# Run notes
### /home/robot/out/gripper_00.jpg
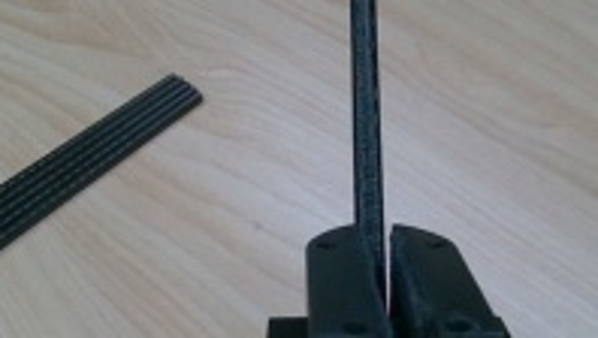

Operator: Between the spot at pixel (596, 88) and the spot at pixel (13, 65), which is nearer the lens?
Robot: spot at pixel (596, 88)
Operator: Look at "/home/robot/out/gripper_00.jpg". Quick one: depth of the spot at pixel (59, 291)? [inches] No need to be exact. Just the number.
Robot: 10
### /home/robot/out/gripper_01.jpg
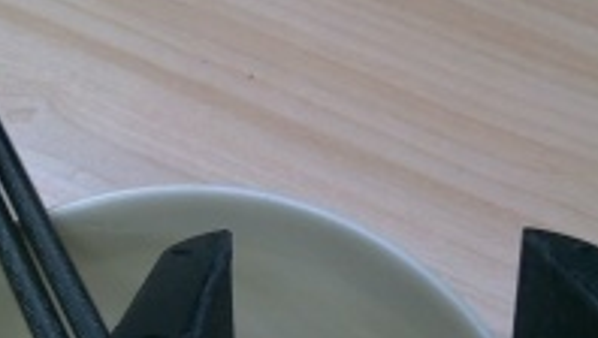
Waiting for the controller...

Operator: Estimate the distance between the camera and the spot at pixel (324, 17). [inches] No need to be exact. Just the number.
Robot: 10
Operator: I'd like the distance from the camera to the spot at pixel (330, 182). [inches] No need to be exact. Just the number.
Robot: 9
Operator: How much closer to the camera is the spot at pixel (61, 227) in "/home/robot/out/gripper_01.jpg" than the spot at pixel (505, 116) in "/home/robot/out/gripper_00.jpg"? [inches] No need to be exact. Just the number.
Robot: 6
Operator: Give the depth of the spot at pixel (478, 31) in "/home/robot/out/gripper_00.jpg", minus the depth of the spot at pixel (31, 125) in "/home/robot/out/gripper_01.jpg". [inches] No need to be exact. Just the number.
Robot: 4
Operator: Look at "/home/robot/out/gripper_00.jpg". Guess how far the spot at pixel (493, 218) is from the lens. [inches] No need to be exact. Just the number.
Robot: 10
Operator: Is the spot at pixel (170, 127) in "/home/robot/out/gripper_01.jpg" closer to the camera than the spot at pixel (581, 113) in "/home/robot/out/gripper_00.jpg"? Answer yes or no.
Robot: yes
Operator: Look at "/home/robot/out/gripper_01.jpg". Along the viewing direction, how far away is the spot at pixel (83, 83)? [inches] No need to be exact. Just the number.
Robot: 9
